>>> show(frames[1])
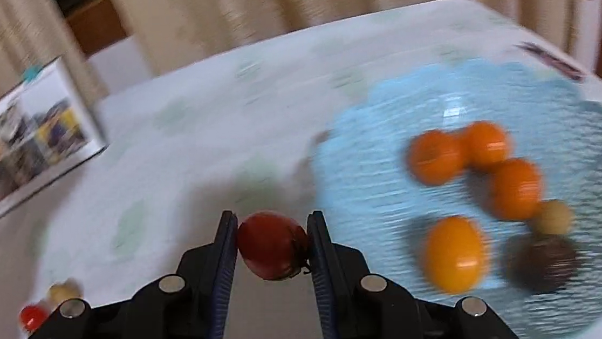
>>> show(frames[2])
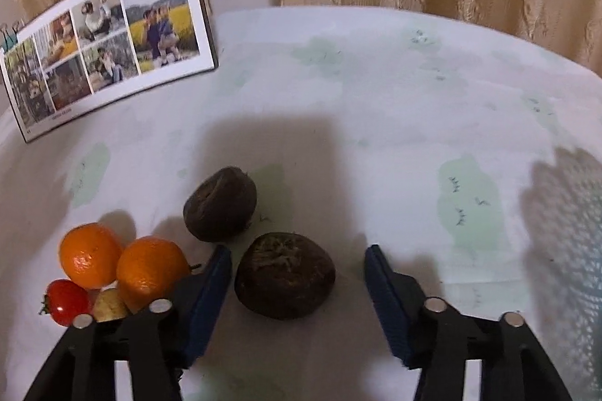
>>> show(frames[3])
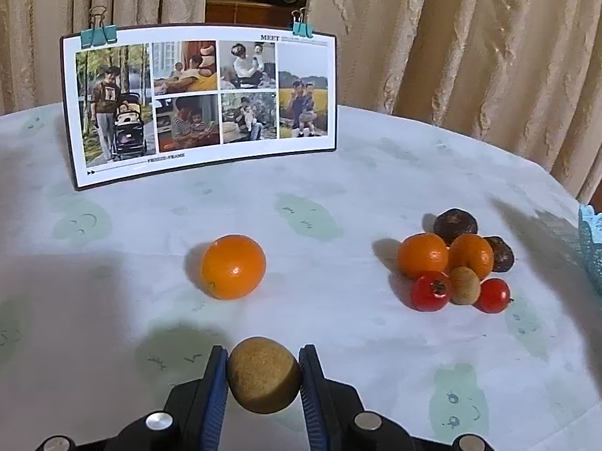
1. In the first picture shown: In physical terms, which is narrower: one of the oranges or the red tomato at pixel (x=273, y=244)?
The red tomato.
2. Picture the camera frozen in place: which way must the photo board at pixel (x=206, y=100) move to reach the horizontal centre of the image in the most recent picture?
Right.
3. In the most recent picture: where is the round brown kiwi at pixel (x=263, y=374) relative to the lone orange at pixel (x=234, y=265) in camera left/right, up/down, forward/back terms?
Right by 0.6 inches, down by 1.4 inches, back by 3.4 inches.
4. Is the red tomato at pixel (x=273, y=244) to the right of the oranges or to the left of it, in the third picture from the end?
Left.
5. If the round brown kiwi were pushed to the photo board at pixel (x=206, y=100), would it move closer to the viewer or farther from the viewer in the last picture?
Farther.
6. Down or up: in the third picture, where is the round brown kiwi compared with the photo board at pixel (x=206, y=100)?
Down.
